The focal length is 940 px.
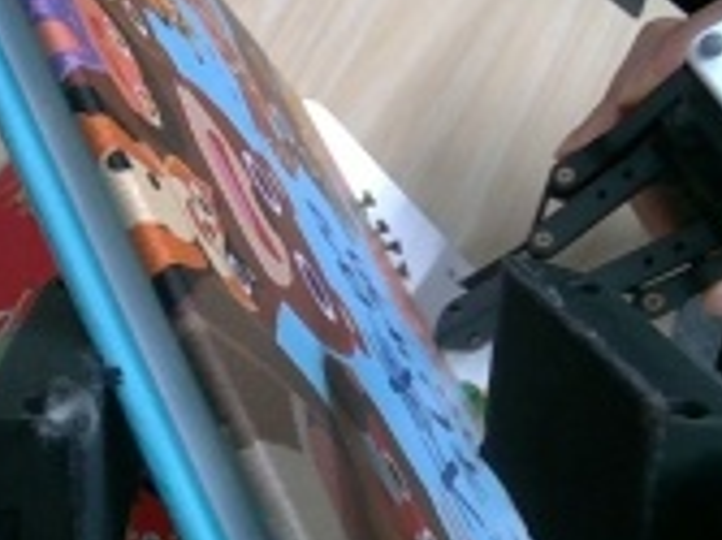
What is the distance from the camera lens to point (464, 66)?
1.470 feet

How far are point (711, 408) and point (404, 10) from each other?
0.39 m

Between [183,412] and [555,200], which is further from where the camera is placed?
[555,200]

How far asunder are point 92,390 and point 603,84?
0.46m

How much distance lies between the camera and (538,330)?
0.317ft

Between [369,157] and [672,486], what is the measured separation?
0.29 m

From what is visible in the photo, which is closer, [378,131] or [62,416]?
[62,416]

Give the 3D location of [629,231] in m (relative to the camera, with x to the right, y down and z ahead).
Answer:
(0.122, -0.018, 0.453)

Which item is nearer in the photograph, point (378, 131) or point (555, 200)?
point (555, 200)

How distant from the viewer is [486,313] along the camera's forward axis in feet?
1.03

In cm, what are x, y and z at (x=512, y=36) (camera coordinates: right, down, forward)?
(7.3, -11.5, 47.7)

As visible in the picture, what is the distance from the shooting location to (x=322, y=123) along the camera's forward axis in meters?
0.36

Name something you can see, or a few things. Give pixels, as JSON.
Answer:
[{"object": "animal book", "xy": [188, 205]}]

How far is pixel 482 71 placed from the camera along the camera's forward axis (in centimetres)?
45.4

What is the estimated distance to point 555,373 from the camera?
93mm

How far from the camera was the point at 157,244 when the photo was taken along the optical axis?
7.9 cm

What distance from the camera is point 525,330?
9.9 centimetres

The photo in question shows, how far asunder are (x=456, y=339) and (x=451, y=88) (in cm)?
16.1
